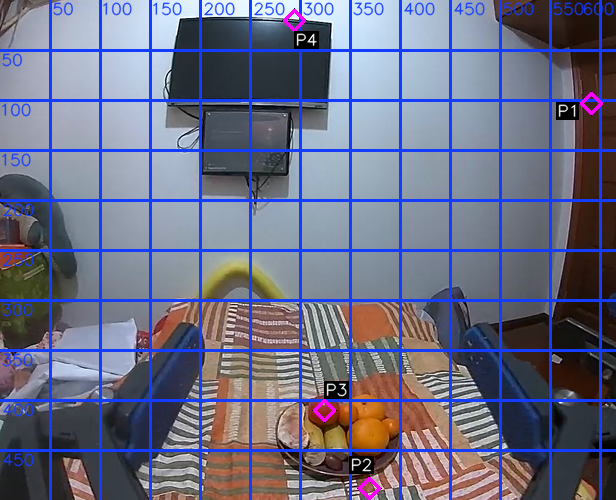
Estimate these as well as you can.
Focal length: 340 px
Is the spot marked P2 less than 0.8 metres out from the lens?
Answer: Yes.
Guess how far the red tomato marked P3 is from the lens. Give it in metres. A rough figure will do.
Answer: 0.5 metres or so.
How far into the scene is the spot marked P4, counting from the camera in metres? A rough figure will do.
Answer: That's 1.3 metres.
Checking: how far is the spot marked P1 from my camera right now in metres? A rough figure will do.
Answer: It's roughly 1.4 metres from the lens.
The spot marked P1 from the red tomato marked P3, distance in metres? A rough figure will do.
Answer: My estimate is 2.3 metres.
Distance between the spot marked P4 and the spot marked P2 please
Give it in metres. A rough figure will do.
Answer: Estimated: 1.7 metres.
